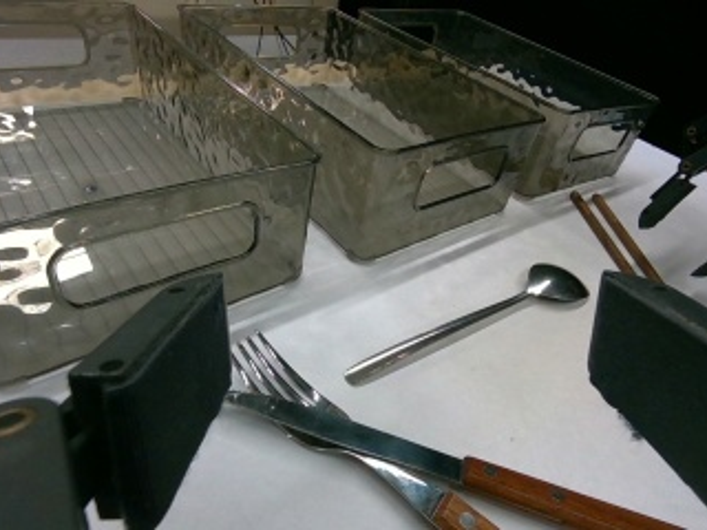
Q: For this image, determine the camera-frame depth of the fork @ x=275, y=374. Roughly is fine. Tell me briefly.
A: Around 0.22 metres.
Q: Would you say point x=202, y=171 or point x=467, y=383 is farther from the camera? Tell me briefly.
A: Farther: point x=202, y=171
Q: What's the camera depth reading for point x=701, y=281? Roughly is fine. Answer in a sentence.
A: The camera is 0.34 metres from point x=701, y=281.
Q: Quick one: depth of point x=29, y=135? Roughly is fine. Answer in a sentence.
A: Its depth is about 0.34 metres.
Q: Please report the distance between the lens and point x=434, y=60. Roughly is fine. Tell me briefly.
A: Somewhere near 0.38 metres.
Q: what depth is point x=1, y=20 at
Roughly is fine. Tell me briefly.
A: 0.34 metres or so.
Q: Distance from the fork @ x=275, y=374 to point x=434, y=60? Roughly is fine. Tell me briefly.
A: Looks like 0.29 metres.
